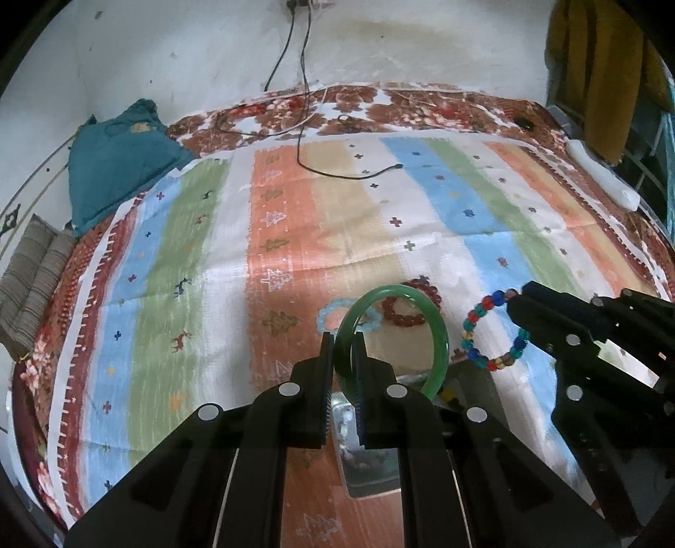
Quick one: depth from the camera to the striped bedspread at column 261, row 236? 38.5 cm
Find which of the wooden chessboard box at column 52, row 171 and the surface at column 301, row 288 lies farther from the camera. I don't see a wooden chessboard box.
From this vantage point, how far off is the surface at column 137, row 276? 34.2 cm
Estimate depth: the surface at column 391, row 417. 6.9 cm
